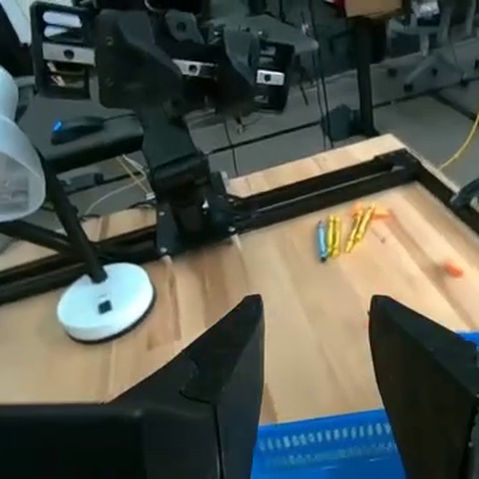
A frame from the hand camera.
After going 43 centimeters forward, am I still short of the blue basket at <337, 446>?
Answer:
no
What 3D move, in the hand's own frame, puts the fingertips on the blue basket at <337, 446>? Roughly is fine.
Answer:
right 3 centimeters, then down 24 centimeters, then forward 18 centimeters
